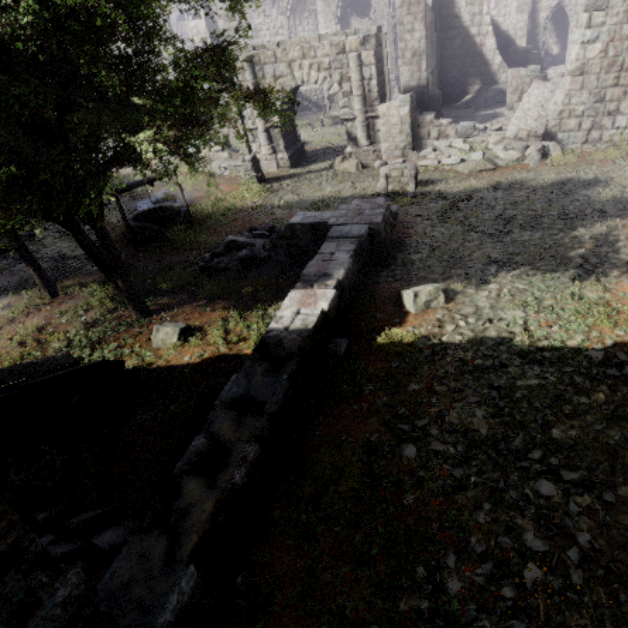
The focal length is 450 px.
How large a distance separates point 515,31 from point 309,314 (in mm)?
33368

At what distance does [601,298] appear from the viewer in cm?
791

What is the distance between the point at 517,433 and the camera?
5694 mm

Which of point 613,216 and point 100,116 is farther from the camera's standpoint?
point 613,216

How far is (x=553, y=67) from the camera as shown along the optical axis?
103ft

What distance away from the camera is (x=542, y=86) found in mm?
18838

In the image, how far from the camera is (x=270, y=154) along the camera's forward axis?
20886mm

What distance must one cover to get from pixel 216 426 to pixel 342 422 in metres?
1.83

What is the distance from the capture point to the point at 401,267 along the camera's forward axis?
10720 millimetres

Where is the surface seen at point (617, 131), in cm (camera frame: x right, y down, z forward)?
(1129, -676, 1584)

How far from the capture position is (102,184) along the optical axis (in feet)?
23.4

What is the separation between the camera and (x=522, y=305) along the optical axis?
8.29 meters

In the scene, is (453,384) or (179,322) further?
(179,322)

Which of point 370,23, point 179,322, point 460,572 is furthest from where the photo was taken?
point 370,23

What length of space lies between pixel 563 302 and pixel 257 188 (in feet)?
42.7

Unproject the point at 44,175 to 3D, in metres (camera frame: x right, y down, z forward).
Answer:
(-4.18, -2.17, 7.60)

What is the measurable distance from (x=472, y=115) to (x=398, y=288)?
17335mm

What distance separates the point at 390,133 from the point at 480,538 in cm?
1738

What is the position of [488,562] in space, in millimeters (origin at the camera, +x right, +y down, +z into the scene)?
(1791, 2525, 4394)

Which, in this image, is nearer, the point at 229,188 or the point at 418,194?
the point at 418,194

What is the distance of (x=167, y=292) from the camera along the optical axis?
11538 mm

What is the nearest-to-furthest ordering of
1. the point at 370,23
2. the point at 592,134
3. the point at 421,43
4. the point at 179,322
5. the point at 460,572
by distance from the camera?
the point at 460,572, the point at 179,322, the point at 592,134, the point at 421,43, the point at 370,23

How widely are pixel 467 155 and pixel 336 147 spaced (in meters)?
8.54
